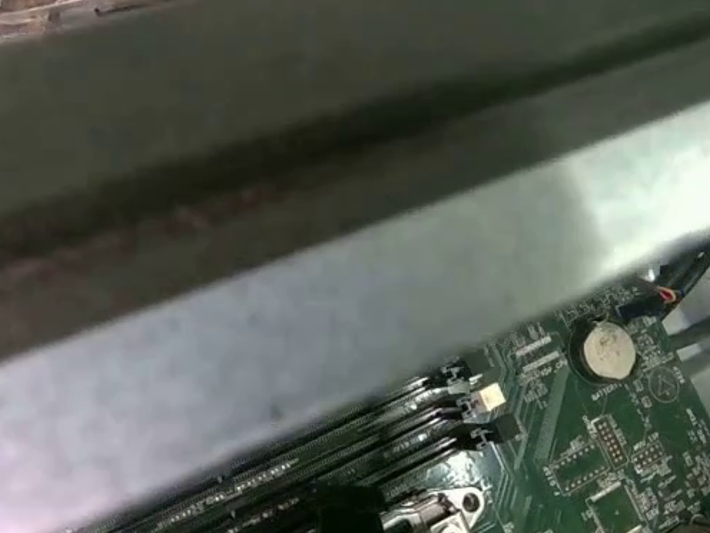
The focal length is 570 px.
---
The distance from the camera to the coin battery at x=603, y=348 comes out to 19.6 centimetres.
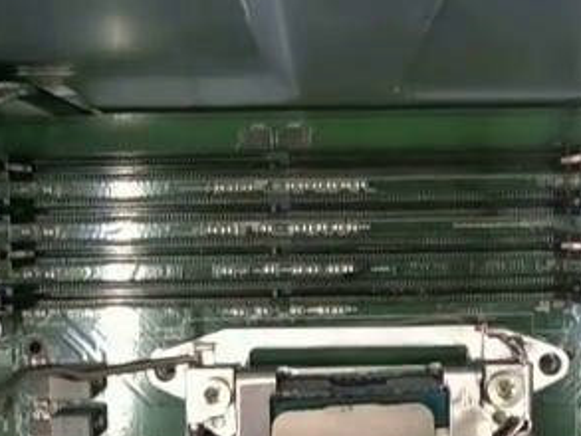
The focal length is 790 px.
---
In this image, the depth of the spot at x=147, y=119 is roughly 19.4 centimetres.
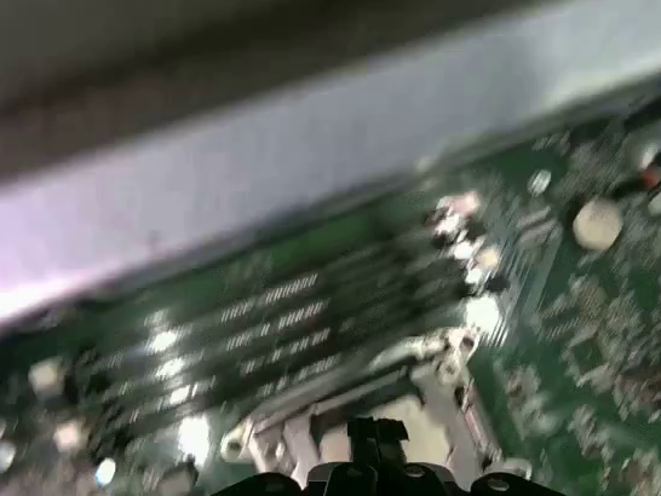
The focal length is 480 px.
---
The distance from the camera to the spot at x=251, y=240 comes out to 17.7 centimetres.
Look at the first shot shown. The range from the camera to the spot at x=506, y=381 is 19.0 centimetres.
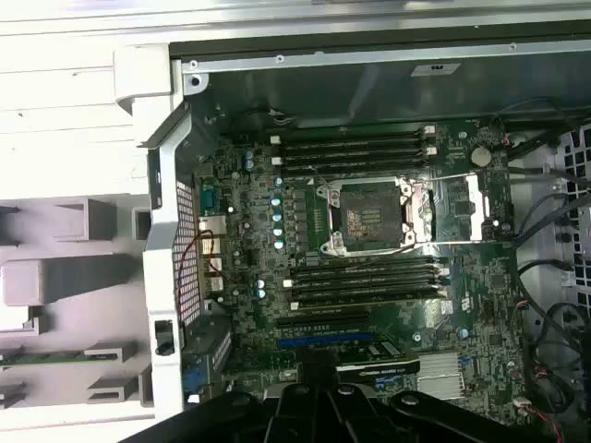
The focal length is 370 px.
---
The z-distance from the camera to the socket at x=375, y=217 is 35.8 centimetres.
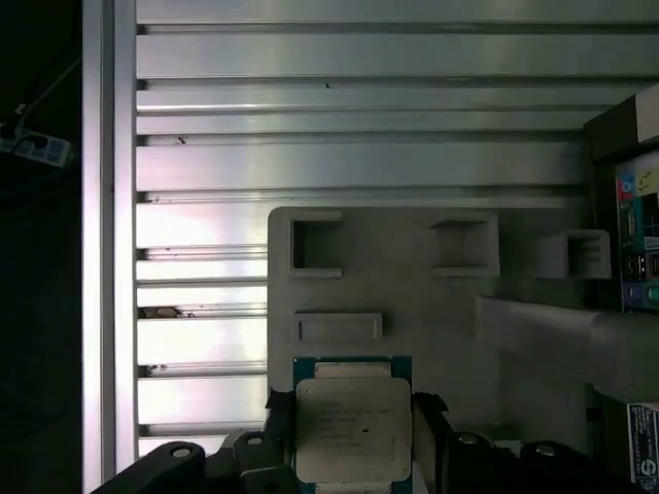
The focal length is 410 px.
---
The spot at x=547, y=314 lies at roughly 19.2 centimetres from the camera.
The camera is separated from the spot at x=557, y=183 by 28.8 centimetres.
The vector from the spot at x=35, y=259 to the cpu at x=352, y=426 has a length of 119.3 centimetres.
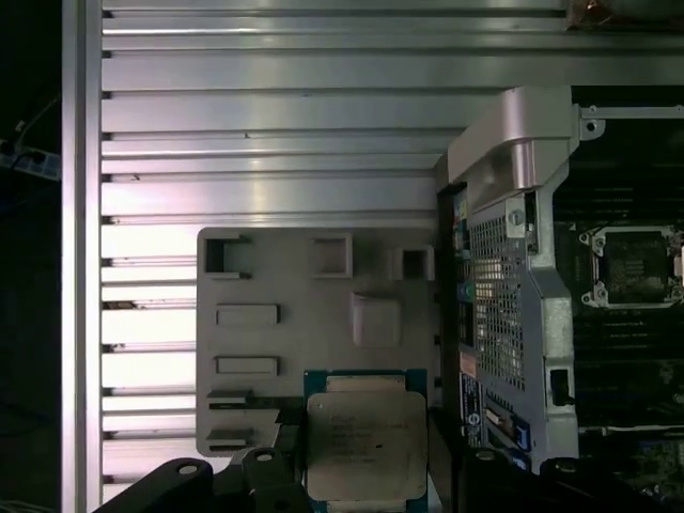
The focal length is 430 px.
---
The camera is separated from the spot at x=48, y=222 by 116.0 centimetres.
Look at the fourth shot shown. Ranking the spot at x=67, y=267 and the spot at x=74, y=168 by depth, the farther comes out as the spot at x=74, y=168.
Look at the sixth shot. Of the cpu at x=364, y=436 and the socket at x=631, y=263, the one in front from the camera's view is the cpu.
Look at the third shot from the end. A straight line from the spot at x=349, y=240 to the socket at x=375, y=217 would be 3.4 centimetres long.
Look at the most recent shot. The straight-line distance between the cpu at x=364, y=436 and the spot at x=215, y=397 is 24.8 centimetres.
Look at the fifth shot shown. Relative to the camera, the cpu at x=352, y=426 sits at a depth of 14.8 centimetres.
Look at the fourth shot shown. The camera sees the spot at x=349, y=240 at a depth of 35.5 centimetres.
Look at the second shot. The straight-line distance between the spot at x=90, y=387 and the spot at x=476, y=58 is 12.0 centimetres.
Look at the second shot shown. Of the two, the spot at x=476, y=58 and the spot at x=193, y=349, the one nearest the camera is the spot at x=476, y=58.
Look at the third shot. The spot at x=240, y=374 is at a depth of 17.3 centimetres.
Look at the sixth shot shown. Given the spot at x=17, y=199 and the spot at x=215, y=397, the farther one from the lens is the spot at x=17, y=199.
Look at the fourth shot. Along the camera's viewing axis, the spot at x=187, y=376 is 23.1 centimetres out.
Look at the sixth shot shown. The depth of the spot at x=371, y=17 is 40.8 centimetres.
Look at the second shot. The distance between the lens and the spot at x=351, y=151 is 19.1 centimetres.
